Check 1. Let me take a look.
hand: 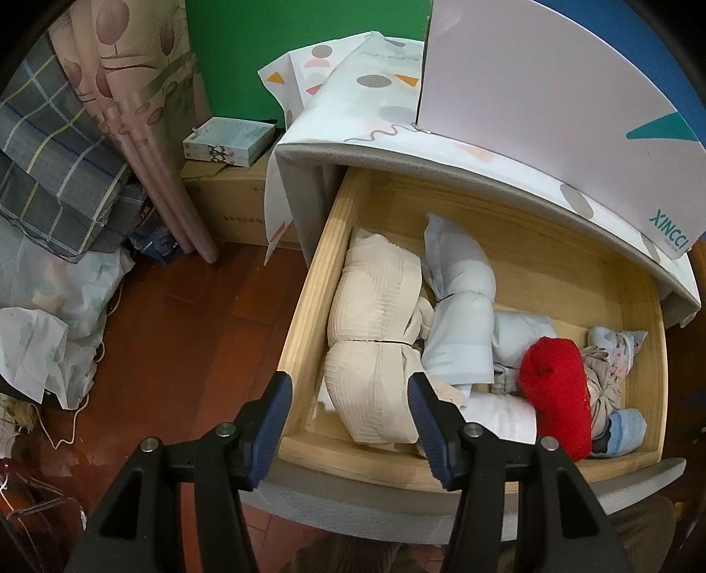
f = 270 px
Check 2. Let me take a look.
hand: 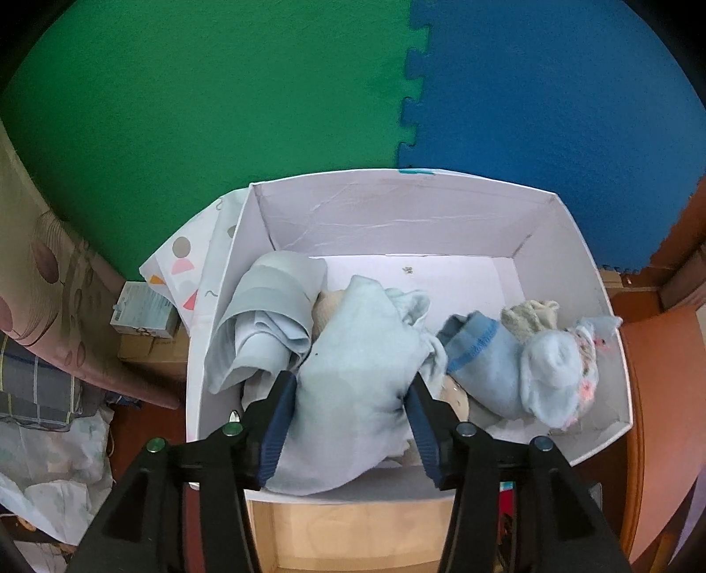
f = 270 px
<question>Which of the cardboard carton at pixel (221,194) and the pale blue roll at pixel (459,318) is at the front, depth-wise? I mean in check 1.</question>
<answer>the pale blue roll</answer>
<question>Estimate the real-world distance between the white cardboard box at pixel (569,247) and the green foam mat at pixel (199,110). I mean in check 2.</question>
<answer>17.6 inches</answer>
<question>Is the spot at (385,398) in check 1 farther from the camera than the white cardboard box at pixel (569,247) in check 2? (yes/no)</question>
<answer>no</answer>
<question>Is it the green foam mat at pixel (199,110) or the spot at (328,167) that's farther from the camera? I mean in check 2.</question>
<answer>the spot at (328,167)</answer>
